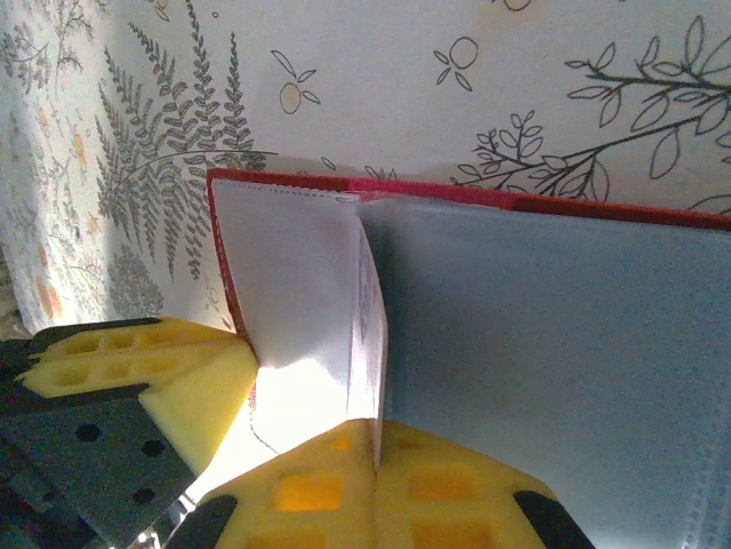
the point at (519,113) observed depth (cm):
7.9
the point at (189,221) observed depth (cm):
17.3
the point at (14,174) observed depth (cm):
35.4
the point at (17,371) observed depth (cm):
13.1
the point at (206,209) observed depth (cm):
16.2
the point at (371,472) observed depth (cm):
6.9
